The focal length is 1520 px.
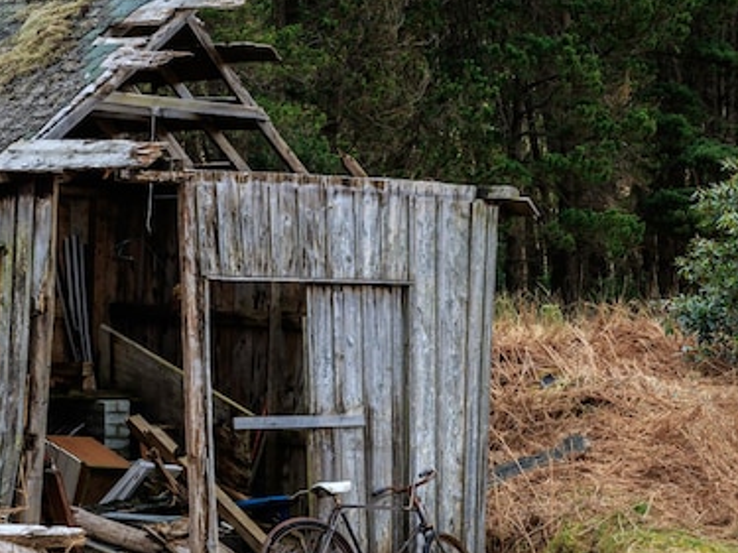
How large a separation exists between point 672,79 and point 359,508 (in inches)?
824

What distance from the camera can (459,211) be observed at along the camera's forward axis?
11967 mm

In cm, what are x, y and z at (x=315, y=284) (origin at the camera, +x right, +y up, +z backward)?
(-39, -6, -1121)

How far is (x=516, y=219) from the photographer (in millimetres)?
27507

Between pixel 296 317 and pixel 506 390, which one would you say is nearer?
pixel 296 317

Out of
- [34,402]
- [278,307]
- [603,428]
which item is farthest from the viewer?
[603,428]

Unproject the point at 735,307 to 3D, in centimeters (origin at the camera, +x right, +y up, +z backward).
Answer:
(391, -34, -1649)

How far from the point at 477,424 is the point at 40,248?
3.78m

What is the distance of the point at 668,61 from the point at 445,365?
65.4 feet

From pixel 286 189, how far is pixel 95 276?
3.74 metres

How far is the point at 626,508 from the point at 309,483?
323 centimetres

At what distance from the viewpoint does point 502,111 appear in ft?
92.4

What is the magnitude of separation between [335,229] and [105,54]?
2180mm

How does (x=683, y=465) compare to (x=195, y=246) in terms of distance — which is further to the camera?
(x=683, y=465)

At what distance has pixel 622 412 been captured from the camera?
1526 cm

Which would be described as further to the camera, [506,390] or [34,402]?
[506,390]

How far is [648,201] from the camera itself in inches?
1118

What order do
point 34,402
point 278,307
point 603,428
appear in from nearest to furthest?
point 34,402
point 278,307
point 603,428

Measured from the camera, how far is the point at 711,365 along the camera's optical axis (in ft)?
54.2

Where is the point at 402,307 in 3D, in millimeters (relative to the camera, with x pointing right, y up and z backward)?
(255, -241, -11654)

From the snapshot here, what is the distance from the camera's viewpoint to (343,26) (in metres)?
23.7

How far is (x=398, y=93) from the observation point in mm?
23694

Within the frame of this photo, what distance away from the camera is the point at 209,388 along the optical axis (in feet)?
34.9
